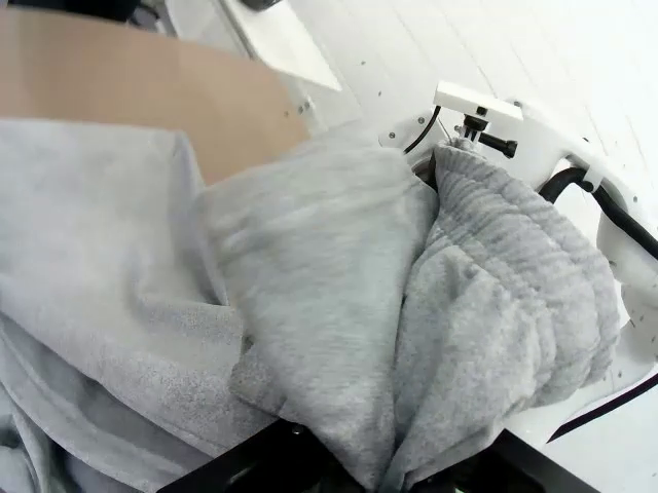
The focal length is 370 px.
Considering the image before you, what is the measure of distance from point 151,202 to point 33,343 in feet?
0.618

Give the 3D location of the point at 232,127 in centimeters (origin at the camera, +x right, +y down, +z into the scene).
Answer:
(-14.3, -18.6, 53.0)

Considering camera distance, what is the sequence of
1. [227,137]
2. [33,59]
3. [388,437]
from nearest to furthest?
1. [388,437]
2. [33,59]
3. [227,137]

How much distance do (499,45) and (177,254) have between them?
5.444 ft

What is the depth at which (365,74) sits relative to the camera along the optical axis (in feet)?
5.122

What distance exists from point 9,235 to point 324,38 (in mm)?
1693

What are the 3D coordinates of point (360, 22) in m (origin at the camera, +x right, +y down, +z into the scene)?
(0.151, -1.059, 1.493)

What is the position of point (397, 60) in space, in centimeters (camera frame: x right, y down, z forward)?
(31.4, -86.0, 150.7)

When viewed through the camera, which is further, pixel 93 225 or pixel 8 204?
pixel 93 225

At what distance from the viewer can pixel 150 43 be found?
1.416 feet

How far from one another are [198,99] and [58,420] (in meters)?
0.453

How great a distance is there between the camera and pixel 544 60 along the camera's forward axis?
4.350 ft

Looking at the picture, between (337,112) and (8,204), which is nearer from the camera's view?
(8,204)

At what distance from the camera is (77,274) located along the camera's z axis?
0.773ft

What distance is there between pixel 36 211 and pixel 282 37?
93.4cm

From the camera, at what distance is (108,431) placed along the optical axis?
18.4 centimetres

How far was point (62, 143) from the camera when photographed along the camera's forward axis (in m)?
0.268

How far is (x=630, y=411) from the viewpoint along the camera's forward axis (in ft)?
3.944

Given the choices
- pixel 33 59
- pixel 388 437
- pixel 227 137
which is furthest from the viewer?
pixel 227 137

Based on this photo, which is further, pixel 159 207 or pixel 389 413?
pixel 159 207

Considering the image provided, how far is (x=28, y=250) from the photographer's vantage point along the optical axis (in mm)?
211

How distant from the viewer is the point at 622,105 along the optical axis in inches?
49.16

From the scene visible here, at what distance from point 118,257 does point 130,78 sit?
0.246m
